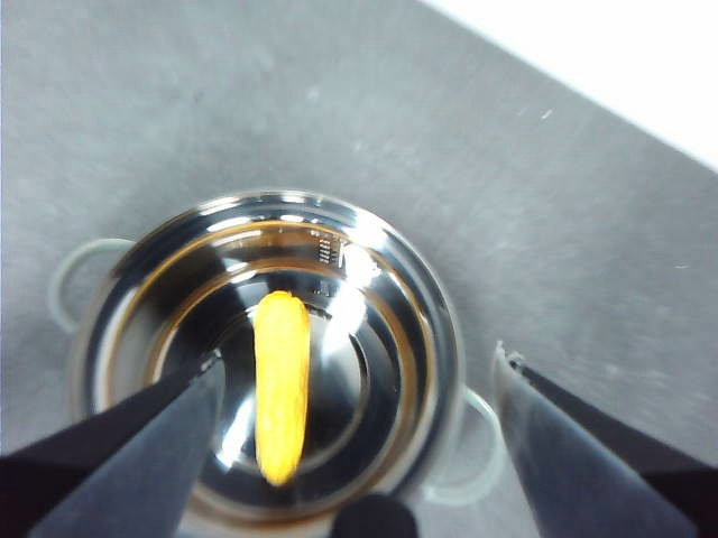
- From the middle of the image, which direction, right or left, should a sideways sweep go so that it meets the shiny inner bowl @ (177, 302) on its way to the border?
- left
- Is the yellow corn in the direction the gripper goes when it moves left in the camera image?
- yes
